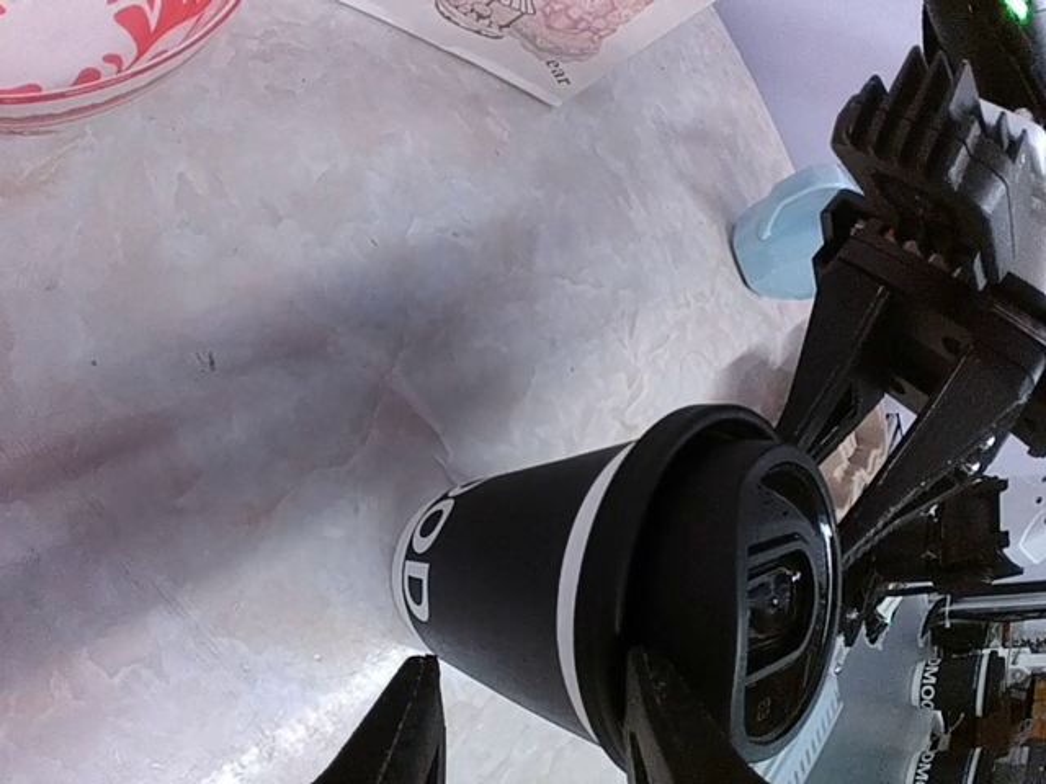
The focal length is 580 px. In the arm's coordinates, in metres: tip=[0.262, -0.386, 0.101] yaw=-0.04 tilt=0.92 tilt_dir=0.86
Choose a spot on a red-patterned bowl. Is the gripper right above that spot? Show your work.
Red-patterned bowl: pixel (77, 57)
Where the gripper would land: (335, 609)
Error right in the image: about -0.114 m
Error up in the image: about 0.161 m
Image right, in the arm's axes = (cos(yaw), sin(yaw)) = (cos(-0.04), sin(-0.04)) = (0.999, -0.040)
Image up, in the arm's axes = (-sin(yaw), cos(yaw)) = (0.040, 0.999)
Move = error right * image right + error up * image up = -0.114 * (0.999, -0.040) + 0.161 * (0.040, 0.999) = (-0.107, 0.165) m
Target = tip + move = (0.262, -0.386) + (-0.107, 0.165) = (0.155, -0.221) m
Distance to move = sqrt((-0.107)^2 + 0.165^2) = 0.197 m
Lined up (within 0.02 m)? 0.197 >= 0.02, so no
